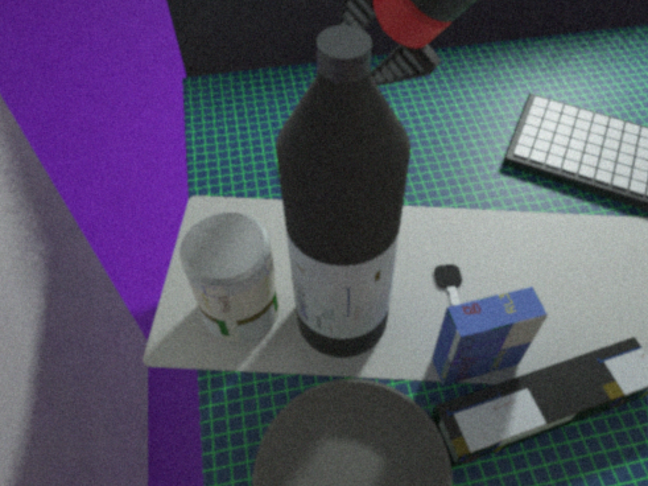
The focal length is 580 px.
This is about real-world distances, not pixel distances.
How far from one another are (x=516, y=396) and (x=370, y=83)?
0.30 meters

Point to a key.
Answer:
(449, 280)

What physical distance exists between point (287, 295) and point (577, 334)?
285mm

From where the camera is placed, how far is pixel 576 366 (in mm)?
491

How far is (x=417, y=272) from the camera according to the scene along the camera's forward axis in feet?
1.94

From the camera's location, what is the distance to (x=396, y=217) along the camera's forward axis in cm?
39.9

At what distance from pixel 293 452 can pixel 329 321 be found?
11.0 centimetres

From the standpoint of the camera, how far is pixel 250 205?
25.53 inches

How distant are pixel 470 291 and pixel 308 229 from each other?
0.25 metres

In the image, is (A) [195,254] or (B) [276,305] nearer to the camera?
(A) [195,254]

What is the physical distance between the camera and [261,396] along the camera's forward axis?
0.52 meters

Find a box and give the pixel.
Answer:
(487,334)

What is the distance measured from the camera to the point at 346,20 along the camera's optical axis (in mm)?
476

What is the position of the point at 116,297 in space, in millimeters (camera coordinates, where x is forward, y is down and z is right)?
(1160, 106, -403)

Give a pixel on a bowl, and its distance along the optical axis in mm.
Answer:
(353, 468), 480 mm

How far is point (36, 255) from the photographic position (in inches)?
31.79

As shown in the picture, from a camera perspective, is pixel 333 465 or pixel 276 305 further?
pixel 276 305

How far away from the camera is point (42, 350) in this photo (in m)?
0.78

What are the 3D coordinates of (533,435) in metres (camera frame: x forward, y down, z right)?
(0.482, 0.161, 0.177)
